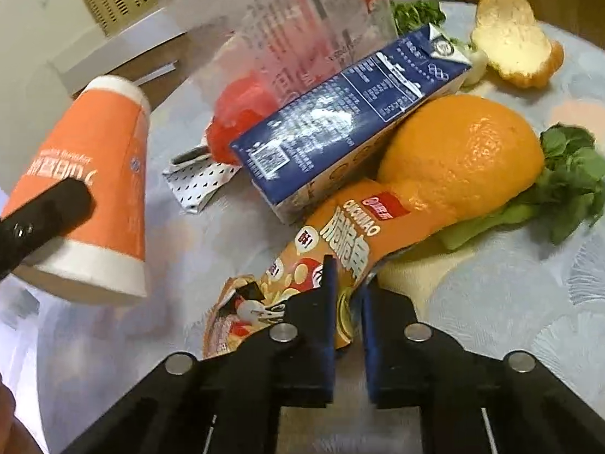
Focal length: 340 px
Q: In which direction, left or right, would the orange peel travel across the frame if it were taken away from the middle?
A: right
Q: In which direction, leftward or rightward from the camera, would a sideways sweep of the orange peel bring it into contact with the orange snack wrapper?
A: leftward
